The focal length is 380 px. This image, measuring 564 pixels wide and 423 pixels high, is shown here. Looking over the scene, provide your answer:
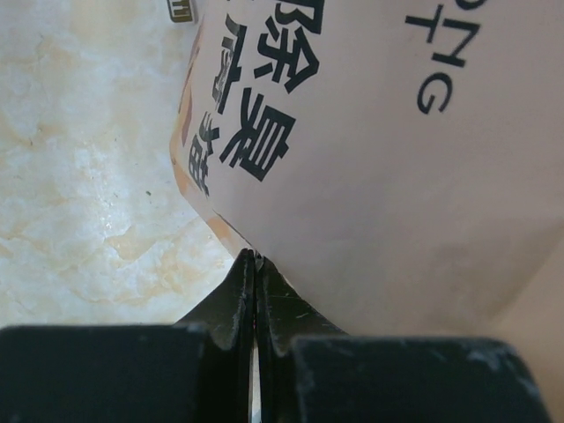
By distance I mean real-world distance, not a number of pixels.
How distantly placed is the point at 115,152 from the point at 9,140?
8.1 centimetres

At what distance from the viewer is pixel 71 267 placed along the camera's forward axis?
31.7 cm

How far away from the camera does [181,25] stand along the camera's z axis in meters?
0.272

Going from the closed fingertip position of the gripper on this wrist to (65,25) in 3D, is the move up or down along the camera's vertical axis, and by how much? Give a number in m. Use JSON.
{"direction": "up", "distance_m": 0.154}

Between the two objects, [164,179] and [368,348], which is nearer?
[368,348]

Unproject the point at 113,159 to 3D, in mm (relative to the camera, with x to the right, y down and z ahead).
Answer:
(-135, -41, 295)

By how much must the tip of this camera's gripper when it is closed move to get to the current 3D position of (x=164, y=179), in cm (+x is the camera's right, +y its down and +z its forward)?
(-8.6, -4.5, 15.5)

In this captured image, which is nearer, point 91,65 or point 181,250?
point 91,65

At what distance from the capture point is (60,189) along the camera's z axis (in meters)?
0.296

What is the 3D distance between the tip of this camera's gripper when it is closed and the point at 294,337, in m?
0.079

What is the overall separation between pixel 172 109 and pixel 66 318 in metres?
0.212

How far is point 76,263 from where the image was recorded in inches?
12.45

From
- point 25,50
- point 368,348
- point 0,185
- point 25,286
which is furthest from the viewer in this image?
point 25,286

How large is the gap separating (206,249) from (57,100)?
0.165 metres

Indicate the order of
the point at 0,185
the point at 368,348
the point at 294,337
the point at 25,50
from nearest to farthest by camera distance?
the point at 368,348, the point at 294,337, the point at 25,50, the point at 0,185

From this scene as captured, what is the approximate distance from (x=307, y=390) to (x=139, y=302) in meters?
0.336

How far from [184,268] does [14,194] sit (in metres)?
0.151

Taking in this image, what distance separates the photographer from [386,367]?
1.27 inches

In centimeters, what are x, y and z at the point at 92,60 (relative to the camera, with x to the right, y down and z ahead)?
(-14.1, -11.2, 27.1)

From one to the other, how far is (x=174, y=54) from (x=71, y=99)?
8.6 centimetres

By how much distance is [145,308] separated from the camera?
1.105 ft

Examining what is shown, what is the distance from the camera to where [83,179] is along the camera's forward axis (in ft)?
0.971

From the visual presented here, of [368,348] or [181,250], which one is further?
[181,250]

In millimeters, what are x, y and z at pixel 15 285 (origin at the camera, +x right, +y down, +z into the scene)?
(-234, 65, 316)

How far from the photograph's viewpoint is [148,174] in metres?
0.301

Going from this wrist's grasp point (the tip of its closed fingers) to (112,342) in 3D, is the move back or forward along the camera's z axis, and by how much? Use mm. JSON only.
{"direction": "back", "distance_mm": 117}

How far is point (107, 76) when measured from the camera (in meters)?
0.276
